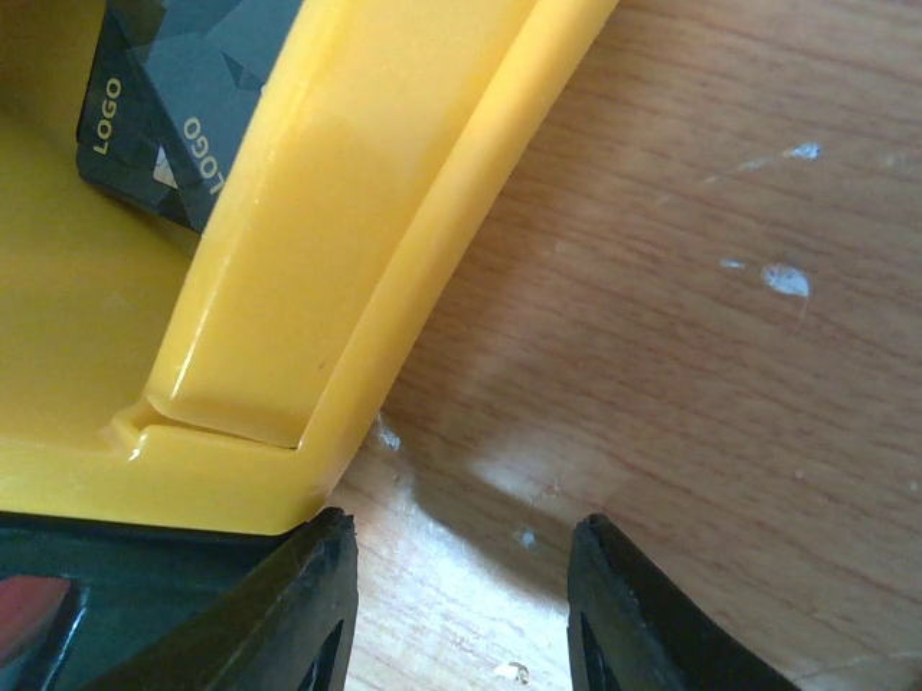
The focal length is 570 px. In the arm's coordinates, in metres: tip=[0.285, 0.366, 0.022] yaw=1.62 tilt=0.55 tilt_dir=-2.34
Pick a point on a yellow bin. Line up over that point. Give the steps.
Yellow bin: at (190, 387)
Where the gripper would land: (487, 515)
Error right in the picture ~ -0.018 m
Error up in the picture ~ 0.031 m
Picture right, in the arm's axes = (cos(yaw), sin(yaw)) = (cos(1.62), sin(1.62)) = (-0.049, 0.999)
Picture up, in the arm's axes = (-sin(yaw), cos(yaw)) = (-0.999, -0.049)
Move = error right * picture right + error up * picture up = -0.018 * (-0.049, 0.999) + 0.031 * (-0.999, -0.049) = (-0.030, -0.020) m
Target = tip + move = (0.285, 0.366) + (-0.030, -0.020) = (0.255, 0.346) m
Length of the move = sqrt((-0.030)**2 + (-0.020)**2) = 0.036 m
Already lined up (within 0.02 m)? 0.036 >= 0.02, so no
